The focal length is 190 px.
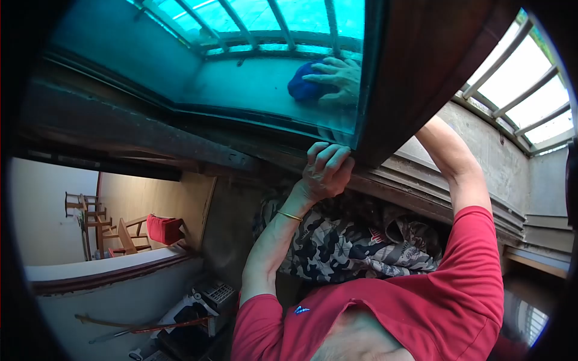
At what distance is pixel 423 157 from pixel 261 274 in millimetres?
402

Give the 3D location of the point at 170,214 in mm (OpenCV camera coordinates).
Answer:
(-1344, 320, 1637)

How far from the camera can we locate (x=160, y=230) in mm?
1285

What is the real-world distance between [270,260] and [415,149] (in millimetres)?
373

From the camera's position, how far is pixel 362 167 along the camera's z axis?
0.339m

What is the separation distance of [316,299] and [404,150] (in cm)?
34.0

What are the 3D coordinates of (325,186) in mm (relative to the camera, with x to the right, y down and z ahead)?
(49, 3, 318)

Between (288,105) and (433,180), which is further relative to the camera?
(288,105)

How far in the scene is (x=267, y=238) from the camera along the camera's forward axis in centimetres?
35.5

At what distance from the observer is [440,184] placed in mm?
297

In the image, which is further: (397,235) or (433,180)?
(397,235)

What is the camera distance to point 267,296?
28.2 centimetres

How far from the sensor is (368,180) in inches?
13.65

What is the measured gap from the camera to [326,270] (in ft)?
1.485

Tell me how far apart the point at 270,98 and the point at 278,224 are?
287 millimetres

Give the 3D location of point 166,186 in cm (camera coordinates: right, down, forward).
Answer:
(-139.7, 2.0, 163.1)

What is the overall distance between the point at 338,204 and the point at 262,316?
35.6cm

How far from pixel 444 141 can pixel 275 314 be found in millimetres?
384

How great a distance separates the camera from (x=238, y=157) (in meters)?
0.343

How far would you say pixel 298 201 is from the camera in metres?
0.378
